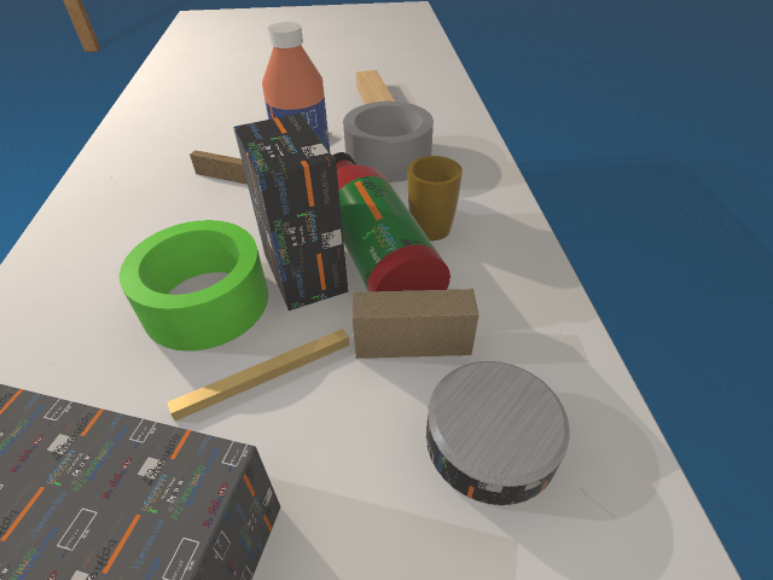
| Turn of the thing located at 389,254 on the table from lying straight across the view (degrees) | 69 |
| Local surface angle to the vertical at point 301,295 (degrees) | 0 |
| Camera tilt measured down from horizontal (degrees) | 45 |
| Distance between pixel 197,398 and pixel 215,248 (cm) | 14.0 |
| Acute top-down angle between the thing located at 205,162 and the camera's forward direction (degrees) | 70 |
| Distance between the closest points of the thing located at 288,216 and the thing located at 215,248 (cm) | 0.9 |
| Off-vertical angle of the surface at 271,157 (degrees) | 90 |
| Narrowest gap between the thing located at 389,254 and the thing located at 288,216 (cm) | 0.8 |
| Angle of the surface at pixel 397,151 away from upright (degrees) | 0 |
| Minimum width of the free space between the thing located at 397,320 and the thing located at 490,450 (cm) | 2.8 |
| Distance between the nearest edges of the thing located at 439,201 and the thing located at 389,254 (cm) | 0.8 |
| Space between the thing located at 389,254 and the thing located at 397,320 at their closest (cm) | 0.5 |
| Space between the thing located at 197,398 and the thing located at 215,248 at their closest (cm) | 4.0 |
